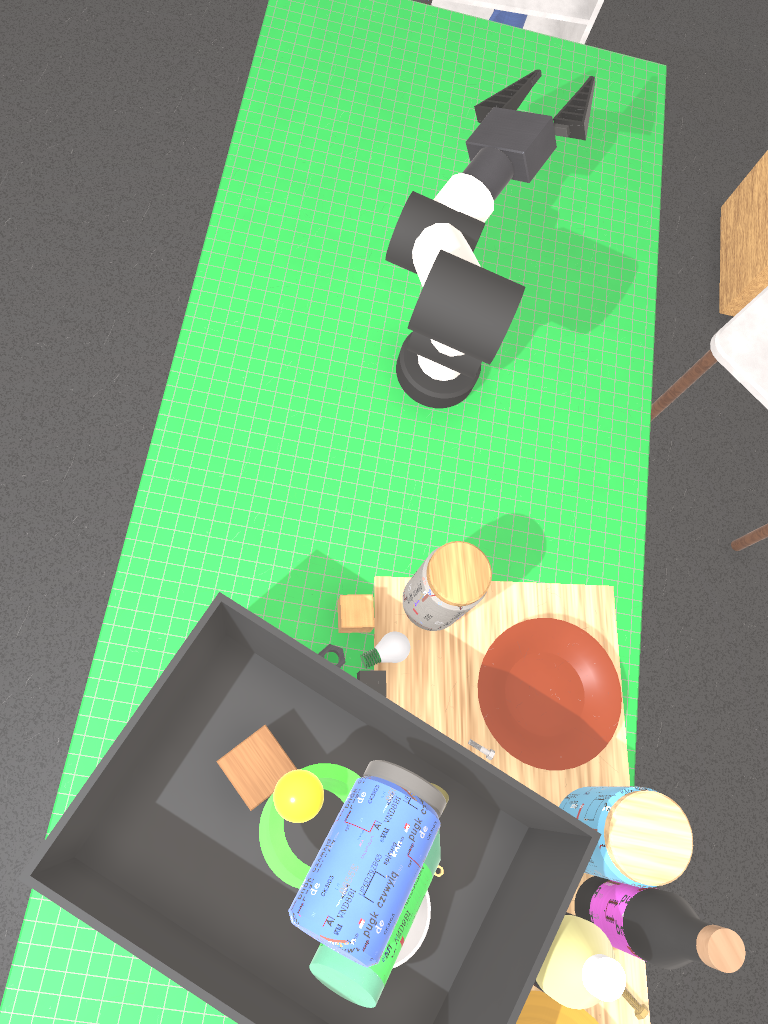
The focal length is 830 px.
which farther the jar at column 633, row 834 vs the plate at column 549, row 694 - the plate
pixel column 134, row 798 camera distance - 797 mm
point-to-point distance pixel column 368, row 597–the bulb at column 387, row 650 - 58 mm
